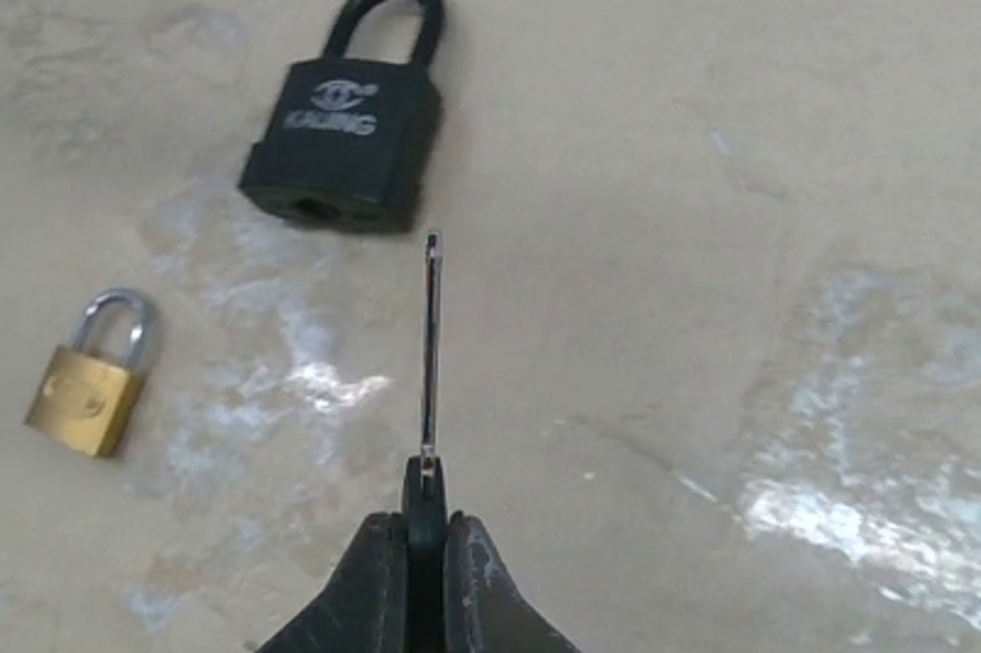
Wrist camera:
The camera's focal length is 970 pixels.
1. Of right or left, which half of the picture contains the brass padlock at (84, 404)?
left
2. Which of the brass padlock at (84, 404) or the black KAIJING padlock at (338, 160) would a wiper moving upward from the image's bottom border reach sooner?
the brass padlock
3. If the photo were rotated 360 degrees, which side would the black KAIJING padlock at (338, 160) end up on, left or right?
left
4. If a cursor moved straight across the picture from right to left, would it pass the black KAIJING padlock at (338, 160) before the brass padlock at (84, 404)?
yes
